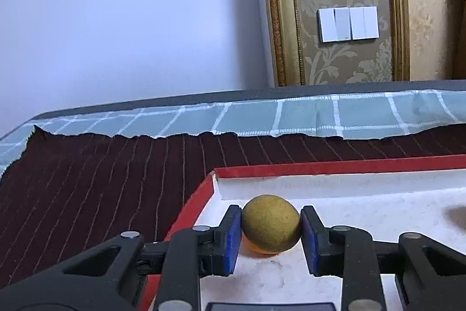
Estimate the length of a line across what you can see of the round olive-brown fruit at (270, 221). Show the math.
True size ~ 2.8 cm
Edge pixels: (270, 194), (270, 255)
Apparent size = 255 - 194 = 61 px
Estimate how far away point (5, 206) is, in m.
0.31
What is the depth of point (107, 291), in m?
0.06
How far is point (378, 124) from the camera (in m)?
0.44
